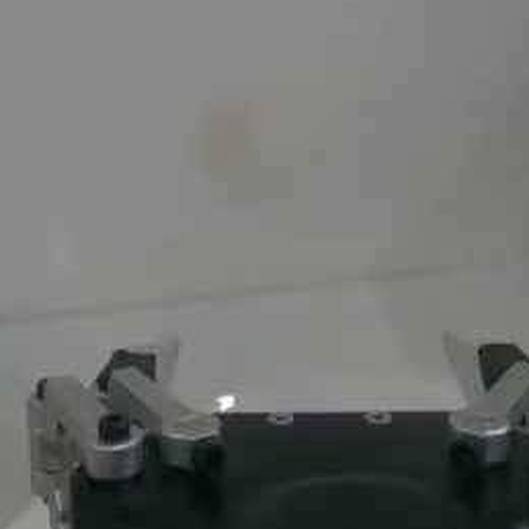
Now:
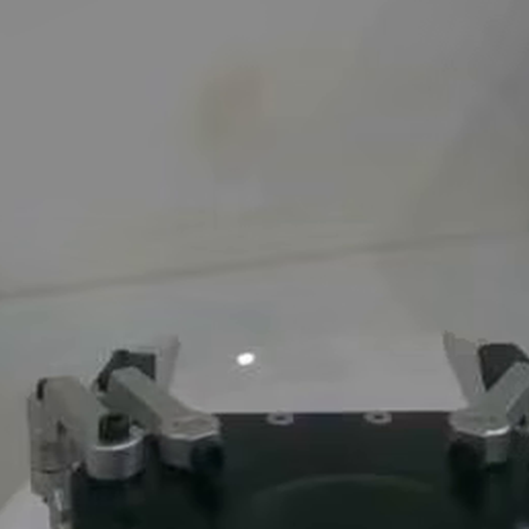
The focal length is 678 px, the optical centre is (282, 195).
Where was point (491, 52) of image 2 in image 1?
[493, 82]
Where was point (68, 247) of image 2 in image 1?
[67, 273]
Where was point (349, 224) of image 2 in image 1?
[349, 253]
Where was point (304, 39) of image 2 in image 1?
[305, 69]
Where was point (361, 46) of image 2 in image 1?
[363, 75]
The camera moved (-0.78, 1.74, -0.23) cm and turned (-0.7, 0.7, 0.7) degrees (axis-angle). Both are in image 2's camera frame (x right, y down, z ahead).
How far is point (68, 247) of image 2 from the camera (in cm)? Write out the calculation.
In image 1: (67, 273)
Lens distortion: small
Without the rotation = (67, 273) rotated by (0.7, -0.7, -0.7) degrees = (59, 268)
Shift in y = 268 - 247 = 21 px
Pixels from centre = 268 - 195 = 73 px
Depth = (focal length × move down - pixels from centre × move ahead) / shift = (678 × 1.74 - 73 × (-0.23)) / 21 = (1179.72 - (-16.79)) / 21 = 1196.51 / 21 = 57.0 cm
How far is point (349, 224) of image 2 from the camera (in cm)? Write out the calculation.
In image 1: (349, 253)
Lens distortion: small
Without the rotation = (349, 253) rotated by (0.7, -0.7, -0.7) degrees = (341, 244)
Shift in y = 244 - 224 = 20 px
Pixels from centre = 244 - 195 = 49 px
Depth = (focal length × move down - pixels from centre × move ahead) / shift = (678 × 1.74 - 49 × (-0.23)) / 20 = (1179.72 - (-11.27)) / 20 = 1190.99 / 20 = 59.5 cm
